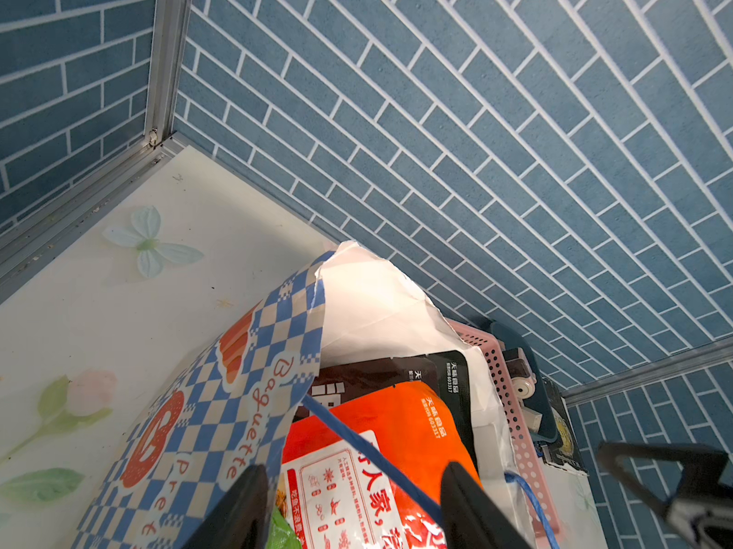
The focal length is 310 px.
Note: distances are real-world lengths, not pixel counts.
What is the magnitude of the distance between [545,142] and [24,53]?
0.664 meters

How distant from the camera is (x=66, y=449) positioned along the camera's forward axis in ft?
0.889

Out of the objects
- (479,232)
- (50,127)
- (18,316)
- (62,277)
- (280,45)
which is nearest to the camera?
(18,316)

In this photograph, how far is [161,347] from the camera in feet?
1.183

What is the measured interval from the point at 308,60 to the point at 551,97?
36.4cm

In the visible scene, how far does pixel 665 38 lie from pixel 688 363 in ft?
2.413

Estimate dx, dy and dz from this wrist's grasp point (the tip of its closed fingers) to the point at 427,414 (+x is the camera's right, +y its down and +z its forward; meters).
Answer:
(0.047, 0.040, 0.127)

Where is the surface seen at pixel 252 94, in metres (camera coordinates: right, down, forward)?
(-0.193, -0.282, 0.524)

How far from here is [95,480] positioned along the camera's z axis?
27.1 cm

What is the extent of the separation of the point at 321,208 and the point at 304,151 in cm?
11.4

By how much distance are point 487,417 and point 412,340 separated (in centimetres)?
8.1

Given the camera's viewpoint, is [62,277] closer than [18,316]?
No

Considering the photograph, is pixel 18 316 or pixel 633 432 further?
pixel 633 432

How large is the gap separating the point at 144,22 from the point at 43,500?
1.815 ft

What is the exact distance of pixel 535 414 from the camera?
0.690 meters

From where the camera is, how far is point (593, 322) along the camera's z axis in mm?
764

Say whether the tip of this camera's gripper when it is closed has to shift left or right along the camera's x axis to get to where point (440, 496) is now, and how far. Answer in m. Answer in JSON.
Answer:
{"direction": "right", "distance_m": 0.026}

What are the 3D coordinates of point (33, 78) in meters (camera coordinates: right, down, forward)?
(-0.363, -0.201, 0.333)

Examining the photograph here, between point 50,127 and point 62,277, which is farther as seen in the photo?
point 50,127

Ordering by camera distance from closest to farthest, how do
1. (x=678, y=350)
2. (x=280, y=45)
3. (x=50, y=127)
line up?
1. (x=50, y=127)
2. (x=280, y=45)
3. (x=678, y=350)

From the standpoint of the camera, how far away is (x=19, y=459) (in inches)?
9.89

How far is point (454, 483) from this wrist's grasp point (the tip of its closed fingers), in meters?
0.030

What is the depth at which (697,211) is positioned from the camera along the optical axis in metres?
0.559

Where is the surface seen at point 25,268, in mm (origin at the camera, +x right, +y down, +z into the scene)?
(-382, -7, 330)

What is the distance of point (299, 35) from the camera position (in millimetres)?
464

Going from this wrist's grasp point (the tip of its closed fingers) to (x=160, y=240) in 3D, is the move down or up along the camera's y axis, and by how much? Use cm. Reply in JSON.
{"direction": "up", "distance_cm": 10.1}

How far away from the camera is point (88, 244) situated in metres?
0.379
